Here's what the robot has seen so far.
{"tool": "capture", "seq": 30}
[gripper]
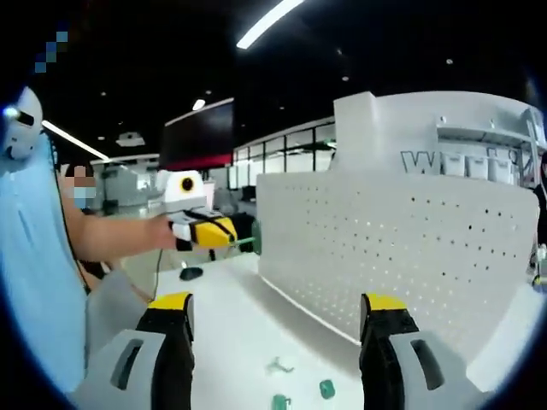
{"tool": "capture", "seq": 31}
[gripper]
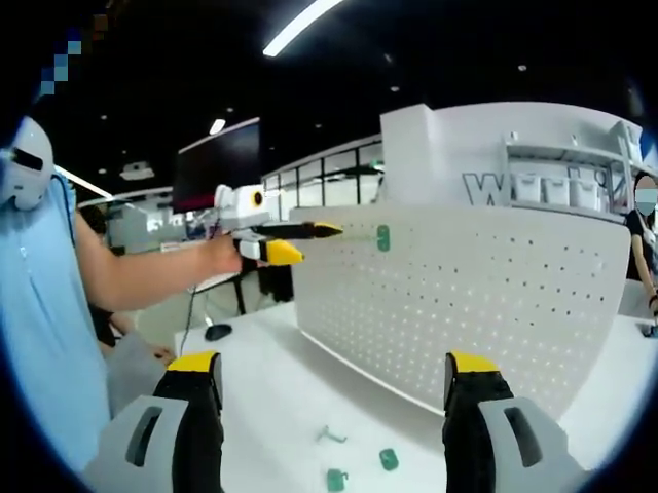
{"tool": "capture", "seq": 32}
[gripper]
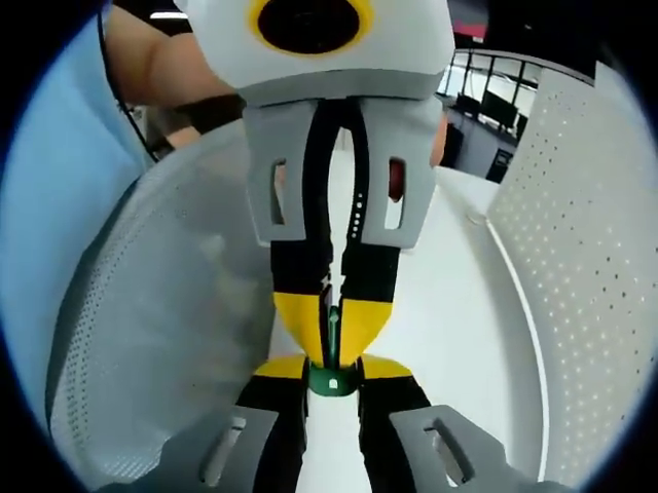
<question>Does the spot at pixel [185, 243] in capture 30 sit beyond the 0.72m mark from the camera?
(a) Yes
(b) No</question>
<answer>b</answer>
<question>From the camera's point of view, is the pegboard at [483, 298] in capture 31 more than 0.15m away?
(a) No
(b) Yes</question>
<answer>b</answer>
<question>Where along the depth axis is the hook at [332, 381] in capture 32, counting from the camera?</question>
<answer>0.1m</answer>
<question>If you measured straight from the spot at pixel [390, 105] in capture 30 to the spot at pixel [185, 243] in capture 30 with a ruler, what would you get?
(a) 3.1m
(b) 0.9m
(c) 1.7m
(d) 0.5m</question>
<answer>a</answer>
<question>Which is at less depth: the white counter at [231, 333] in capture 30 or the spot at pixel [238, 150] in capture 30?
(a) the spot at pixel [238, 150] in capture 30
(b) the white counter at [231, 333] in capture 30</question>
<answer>b</answer>
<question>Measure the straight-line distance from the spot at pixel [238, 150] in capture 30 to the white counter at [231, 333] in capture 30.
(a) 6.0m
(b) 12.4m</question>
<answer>a</answer>
